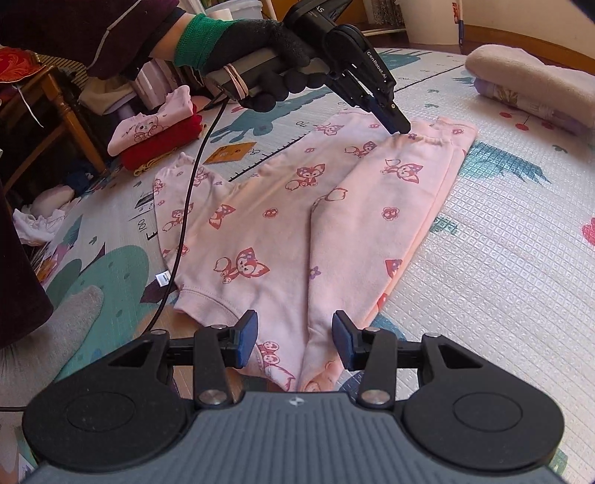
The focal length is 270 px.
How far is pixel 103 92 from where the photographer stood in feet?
2.10

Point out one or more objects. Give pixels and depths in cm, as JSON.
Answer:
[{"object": "shirt", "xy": [283, 223], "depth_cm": 26.3}]

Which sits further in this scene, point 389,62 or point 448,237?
point 389,62

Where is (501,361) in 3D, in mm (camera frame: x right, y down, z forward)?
(127, 68, 124)

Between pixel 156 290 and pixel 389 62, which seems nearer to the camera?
pixel 156 290

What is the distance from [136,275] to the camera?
29.0 centimetres

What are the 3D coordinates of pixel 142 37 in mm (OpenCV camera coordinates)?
(-173, -244, 210)

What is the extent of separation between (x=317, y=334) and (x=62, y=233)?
70.6cm

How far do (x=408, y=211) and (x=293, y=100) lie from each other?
1.554 ft

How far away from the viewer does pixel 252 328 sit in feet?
0.41

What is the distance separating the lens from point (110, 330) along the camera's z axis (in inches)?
9.49

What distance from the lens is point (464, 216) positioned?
0.21 meters

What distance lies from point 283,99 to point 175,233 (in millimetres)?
200

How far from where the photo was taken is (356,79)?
27.5cm

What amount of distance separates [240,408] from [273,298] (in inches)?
6.01

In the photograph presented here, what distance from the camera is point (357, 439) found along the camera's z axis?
0.141 ft

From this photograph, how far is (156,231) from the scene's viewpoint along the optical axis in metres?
0.34

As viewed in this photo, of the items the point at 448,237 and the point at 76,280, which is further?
the point at 76,280
